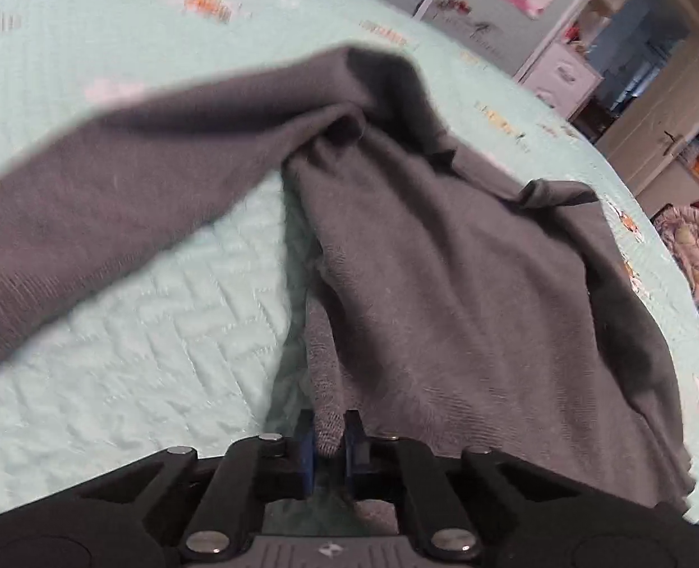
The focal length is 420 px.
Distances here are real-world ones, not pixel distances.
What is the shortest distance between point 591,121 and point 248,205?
509.0 centimetres

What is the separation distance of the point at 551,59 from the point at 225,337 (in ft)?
8.40

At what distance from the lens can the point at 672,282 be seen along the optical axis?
2.741 feet

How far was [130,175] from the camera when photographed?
187 mm

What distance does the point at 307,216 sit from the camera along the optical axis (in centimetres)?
22.8

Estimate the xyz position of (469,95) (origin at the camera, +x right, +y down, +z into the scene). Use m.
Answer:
(0.241, -0.381, 0.754)

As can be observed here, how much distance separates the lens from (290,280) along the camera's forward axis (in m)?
0.21

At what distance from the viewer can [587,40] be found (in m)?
2.05

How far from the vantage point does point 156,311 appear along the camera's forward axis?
16.6cm

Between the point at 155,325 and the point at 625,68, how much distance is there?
5574 millimetres

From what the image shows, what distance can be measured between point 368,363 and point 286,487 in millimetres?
84

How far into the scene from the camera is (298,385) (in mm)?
175

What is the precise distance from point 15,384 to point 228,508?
11.1 centimetres

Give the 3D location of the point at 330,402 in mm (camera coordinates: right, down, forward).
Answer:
(-7, 44, 149)

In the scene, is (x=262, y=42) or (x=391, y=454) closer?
(x=391, y=454)

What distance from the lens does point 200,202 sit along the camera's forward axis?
0.21 metres

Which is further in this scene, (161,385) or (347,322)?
(347,322)

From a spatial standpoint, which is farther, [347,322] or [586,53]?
[586,53]

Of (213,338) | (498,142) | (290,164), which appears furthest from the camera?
(498,142)

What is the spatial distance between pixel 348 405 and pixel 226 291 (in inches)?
3.14

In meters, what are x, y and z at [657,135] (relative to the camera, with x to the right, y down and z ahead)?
(2.133, -1.077, 2.182)

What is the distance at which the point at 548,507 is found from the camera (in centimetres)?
6.3

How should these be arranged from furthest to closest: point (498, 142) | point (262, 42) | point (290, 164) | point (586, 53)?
point (586, 53) > point (498, 142) > point (262, 42) > point (290, 164)
